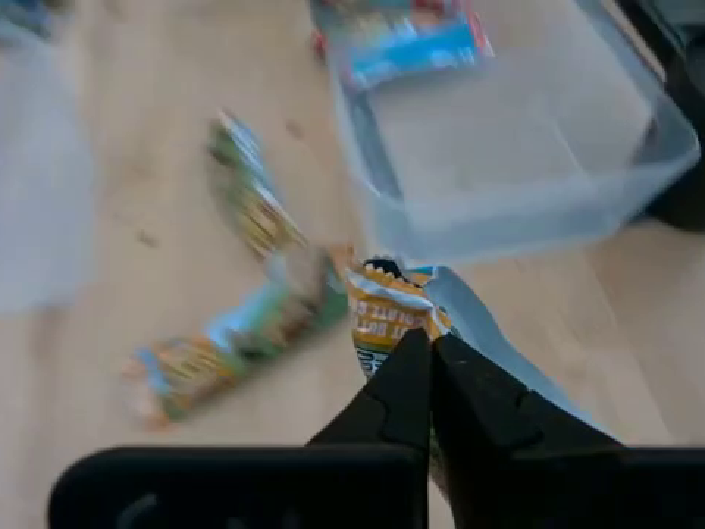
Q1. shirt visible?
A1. no

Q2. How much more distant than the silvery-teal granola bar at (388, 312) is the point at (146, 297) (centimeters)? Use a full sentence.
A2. The point at (146, 297) is more remote from the camera than the silvery-teal granola bar at (388, 312) by 17.3 cm.

